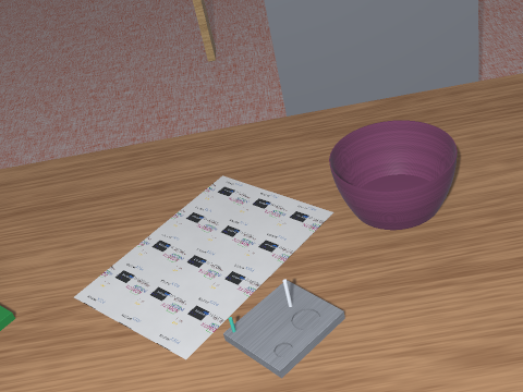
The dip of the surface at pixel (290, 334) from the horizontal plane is 1°.
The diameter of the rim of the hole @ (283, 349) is 0.021 m.
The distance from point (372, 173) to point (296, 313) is 0.280 m.
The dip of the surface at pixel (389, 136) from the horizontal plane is 80°.
